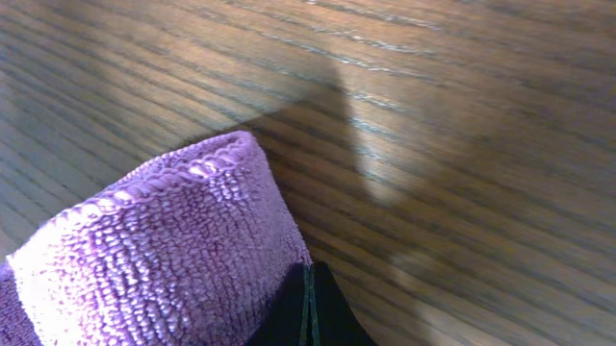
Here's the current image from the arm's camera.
A string stretched from the point at (227, 77) to the point at (595, 56) would measure 9.0 cm.
The scene depth at the point at (595, 56) is 6.4 cm.
The distance from the point at (533, 35) to the point at (471, 158) is 2.9 cm.
Comparing how far the point at (227, 77) and the point at (533, 35) are from the camera, the farther is the point at (227, 77).
